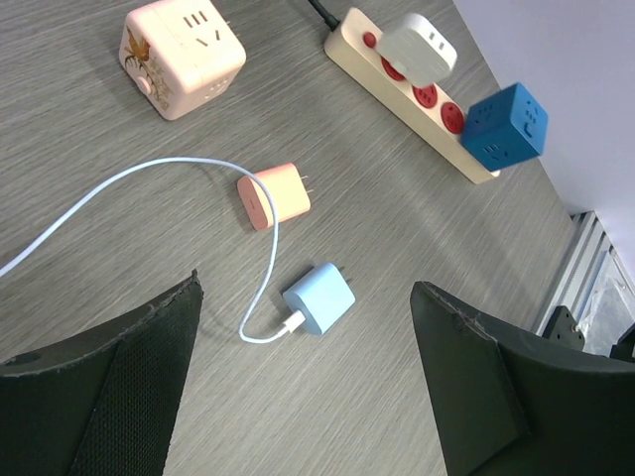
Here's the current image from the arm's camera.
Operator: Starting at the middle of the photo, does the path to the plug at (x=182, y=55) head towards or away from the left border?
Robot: towards
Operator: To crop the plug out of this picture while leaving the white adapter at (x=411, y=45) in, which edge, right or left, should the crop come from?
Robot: left
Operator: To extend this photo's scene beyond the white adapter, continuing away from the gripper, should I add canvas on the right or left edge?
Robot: right
